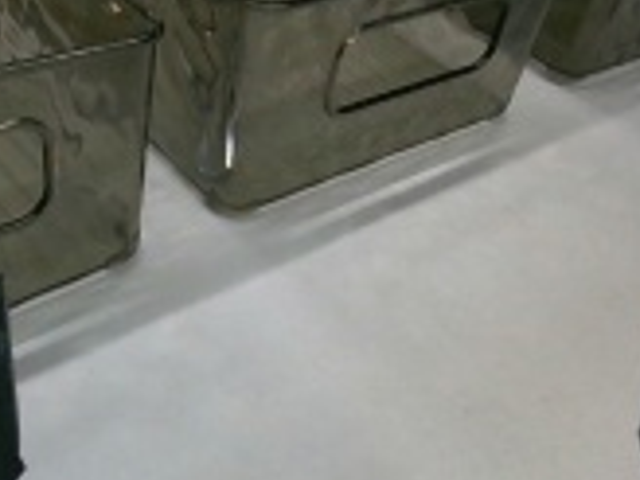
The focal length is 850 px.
**Tell me how far into the scene pixel [290, 122] sits, measured from the camera. (in metres)**
Approx. 0.262 m.

**In this picture, how far from the camera is pixel [458, 403] in metres?**
Approx. 0.235 m.

**Estimate how far from the lens pixel [345, 17] is. (in metres)**
Approx. 0.248 m.

**Give me the range from the camera to pixel [626, 72]. (in metres)**
Approx. 0.411 m.

**Report the point-to-point distance between pixel [474, 298] and pixel [345, 17]. (in metres)**
Approx. 0.095 m.

